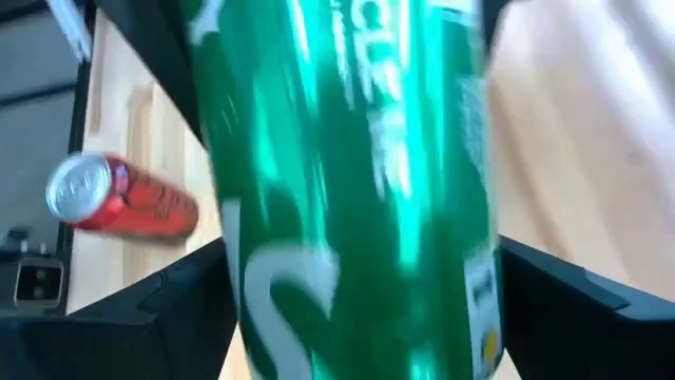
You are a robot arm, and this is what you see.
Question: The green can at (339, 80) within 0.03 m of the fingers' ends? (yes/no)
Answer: No

